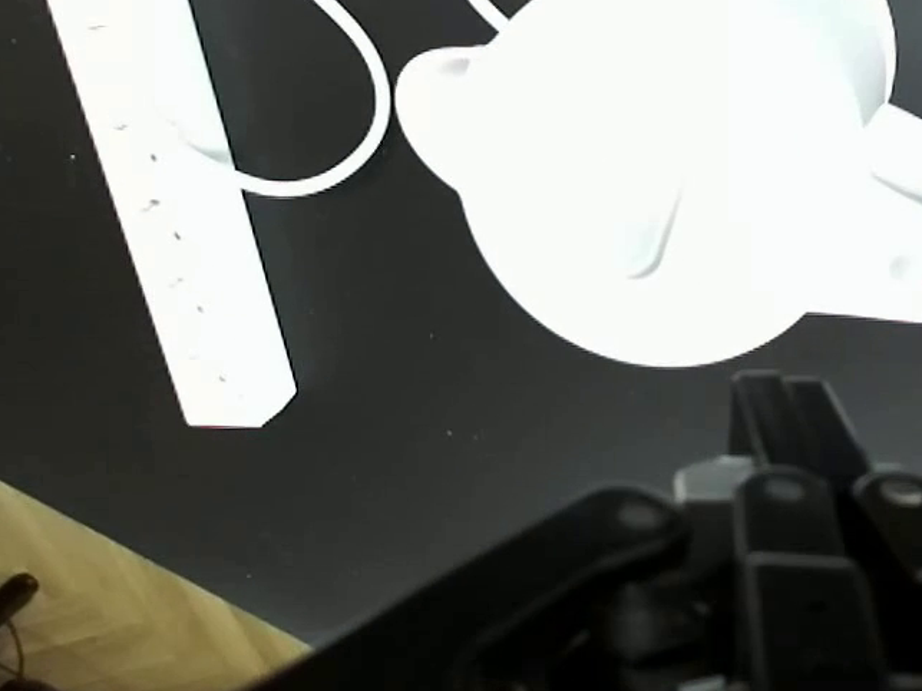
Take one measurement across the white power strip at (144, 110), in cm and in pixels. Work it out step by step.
True size ≈ 6.1 cm
Endpoints: (89, 127), (213, 91)
Size in the image = √((213 - 89)² + (127 - 91)²) = 129 px
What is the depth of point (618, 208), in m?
0.311
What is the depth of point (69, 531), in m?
1.863
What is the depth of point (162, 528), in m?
0.683
